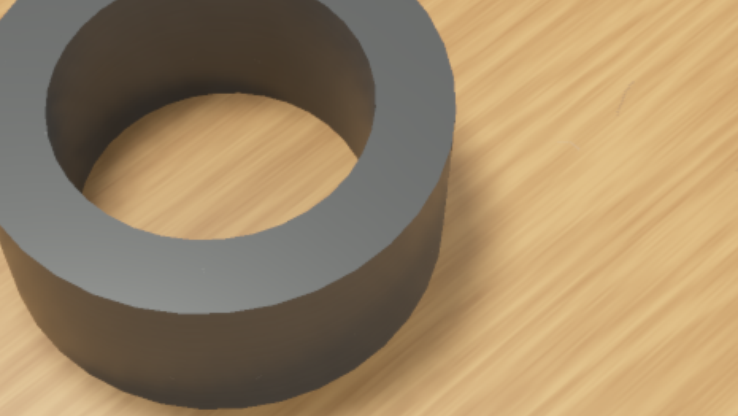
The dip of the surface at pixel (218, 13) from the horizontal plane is 90°.
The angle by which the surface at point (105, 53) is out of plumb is 0°.
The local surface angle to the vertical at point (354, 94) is 0°.
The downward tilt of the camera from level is 57°.
